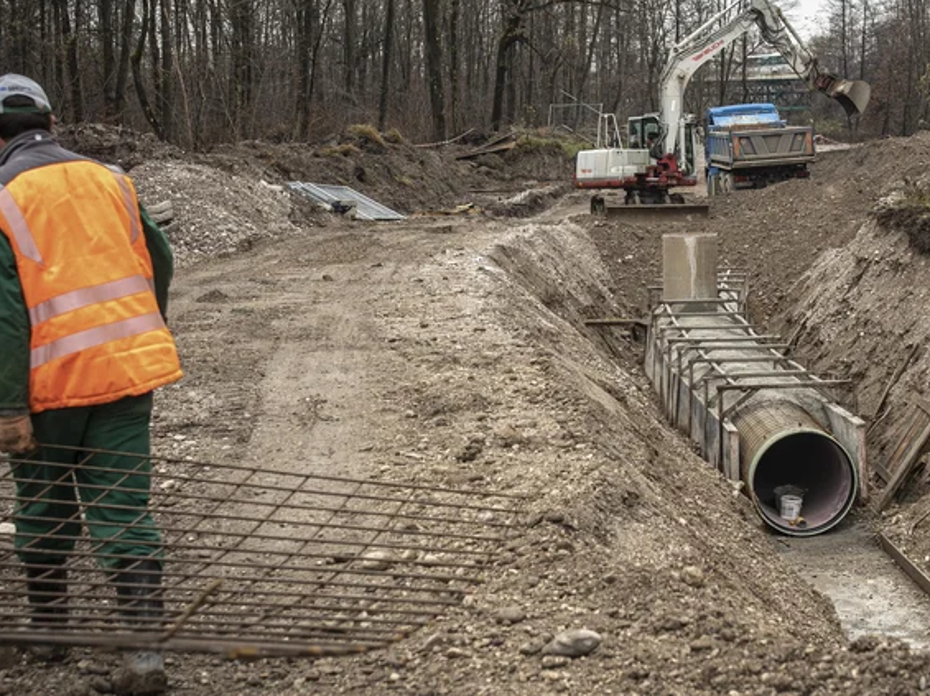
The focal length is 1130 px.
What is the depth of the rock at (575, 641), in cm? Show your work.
Endpoints: (542, 648), (602, 641)
True size ≈ 20.6 cm
Size in the image = sqrt((602 - 542)^2 + (648 - 641)^2) = 60 px
Depth = focal length * true size / size in the image = 1130 * 20.6 / 60 = 388.0 cm
